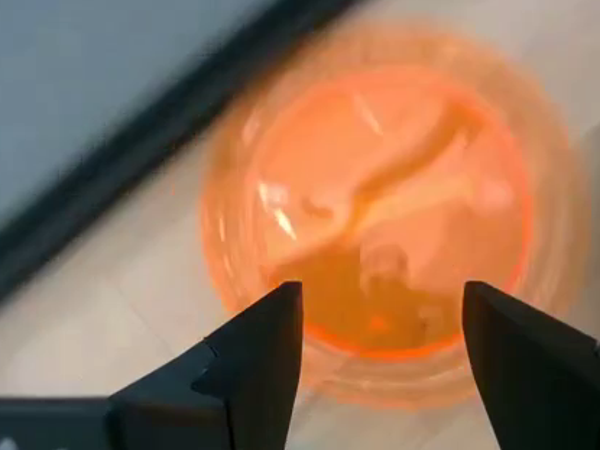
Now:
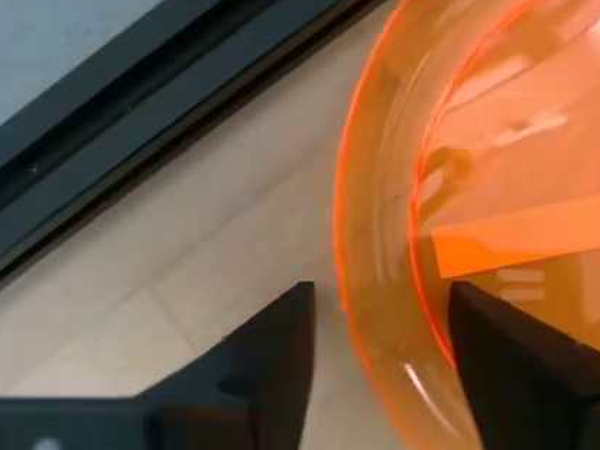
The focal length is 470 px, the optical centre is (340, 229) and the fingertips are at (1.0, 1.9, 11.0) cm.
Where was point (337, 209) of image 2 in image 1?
[199, 239]
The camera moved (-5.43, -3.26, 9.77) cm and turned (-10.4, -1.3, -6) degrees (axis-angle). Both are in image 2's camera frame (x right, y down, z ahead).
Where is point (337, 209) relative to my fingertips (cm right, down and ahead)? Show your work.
Same point in image 1: (199, 239)
Lens distortion: small
Without the rotation = (199, 239) rotated by (10.4, 1.3, 6) degrees = (213, 139)
Disparity in x = 213 − 337 = -124 px
Pixels from centre = 213 − 340 = -127 px
Depth = (focal length × move right − pixels from centre × move ahead) / disparity = (470 × (-5.43) − (-127) × 9.77) / (-124) = (-2552.1 − (-1240.79)) / (-124) = -1311.31 / (-124) = 10.6 cm
Right of the camera = (x − centre x) × depth / focal length = (337 − 340) × 10.6 / 470 = -0.1 cm
Down from the camera = (y − centre y) × depth / focal length = (209 − 229) × 10.6 / 470 = -0.5 cm
Offset = (right, down, depth) − fingertips = (-0.1, -0.5, 10.6) − (1.0, 1.9, 11.0) = (-1.1, -2.4, -0.4) cm
Between the fingers? no
